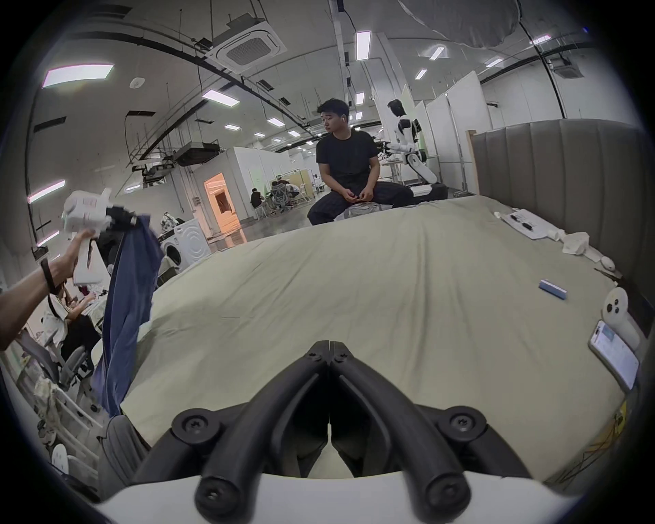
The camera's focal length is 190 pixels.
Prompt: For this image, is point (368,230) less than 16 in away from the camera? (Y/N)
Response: N

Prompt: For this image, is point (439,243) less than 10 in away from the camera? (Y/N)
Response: N

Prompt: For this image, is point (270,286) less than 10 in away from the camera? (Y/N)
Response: N

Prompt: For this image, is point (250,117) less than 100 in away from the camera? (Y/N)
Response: N

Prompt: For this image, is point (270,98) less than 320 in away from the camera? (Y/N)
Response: Y

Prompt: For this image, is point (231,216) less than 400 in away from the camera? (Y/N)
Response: Y

